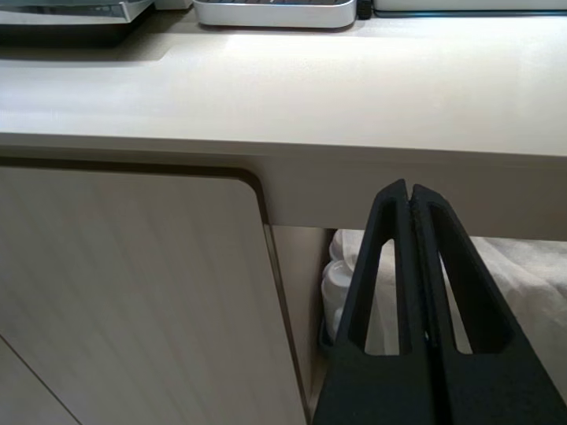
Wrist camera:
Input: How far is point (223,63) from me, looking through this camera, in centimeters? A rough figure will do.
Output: About 56 cm.
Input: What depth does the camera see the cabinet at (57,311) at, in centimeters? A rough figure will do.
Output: 69 cm from the camera.
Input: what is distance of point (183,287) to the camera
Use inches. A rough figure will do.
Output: It's roughly 23 in from the lens.
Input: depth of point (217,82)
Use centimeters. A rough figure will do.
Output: Roughly 53 cm from the viewpoint.
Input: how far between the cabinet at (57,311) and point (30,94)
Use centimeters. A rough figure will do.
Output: approx 28 cm
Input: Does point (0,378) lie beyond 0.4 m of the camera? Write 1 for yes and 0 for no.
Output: 1
